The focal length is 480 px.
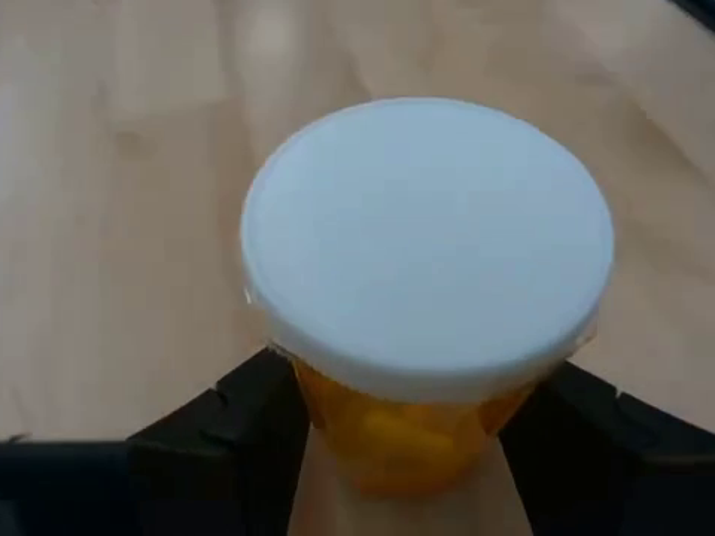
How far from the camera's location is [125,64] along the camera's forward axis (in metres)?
0.203

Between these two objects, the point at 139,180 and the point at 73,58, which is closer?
the point at 139,180

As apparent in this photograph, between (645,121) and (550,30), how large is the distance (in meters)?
0.068

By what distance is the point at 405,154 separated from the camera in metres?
0.069

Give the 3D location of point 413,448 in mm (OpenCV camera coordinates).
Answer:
(9, 28, 73)

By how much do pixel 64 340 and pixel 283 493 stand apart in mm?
81

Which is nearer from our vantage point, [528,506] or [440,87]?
[528,506]

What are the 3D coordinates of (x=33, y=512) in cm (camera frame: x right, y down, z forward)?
(-2.4, 1.8, 3.6)

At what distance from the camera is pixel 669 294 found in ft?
0.436

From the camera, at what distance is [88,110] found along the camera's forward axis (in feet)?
0.607

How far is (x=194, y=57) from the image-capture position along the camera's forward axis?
0.206 m

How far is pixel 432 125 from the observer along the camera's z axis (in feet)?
0.235

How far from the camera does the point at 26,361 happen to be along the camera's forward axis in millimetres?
124

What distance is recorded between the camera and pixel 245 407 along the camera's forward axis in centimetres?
6.9

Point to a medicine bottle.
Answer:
(423,237)

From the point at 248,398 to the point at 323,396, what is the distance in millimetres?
12

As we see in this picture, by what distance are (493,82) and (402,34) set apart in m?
0.050

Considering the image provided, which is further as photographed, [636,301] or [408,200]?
[636,301]
